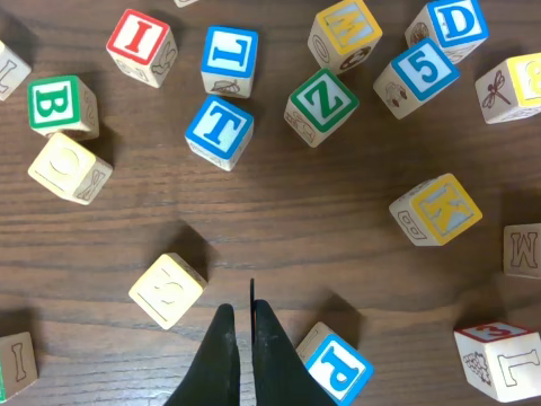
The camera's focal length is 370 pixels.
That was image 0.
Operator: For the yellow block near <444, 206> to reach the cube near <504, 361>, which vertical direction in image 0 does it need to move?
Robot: Down.
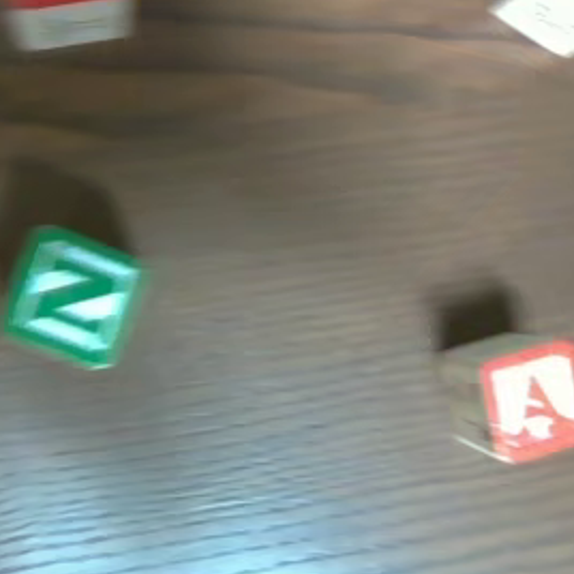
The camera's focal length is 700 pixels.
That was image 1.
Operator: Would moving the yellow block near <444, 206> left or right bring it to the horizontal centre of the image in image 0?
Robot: Left.
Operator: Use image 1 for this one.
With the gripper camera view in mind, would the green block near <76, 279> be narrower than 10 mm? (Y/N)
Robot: N.
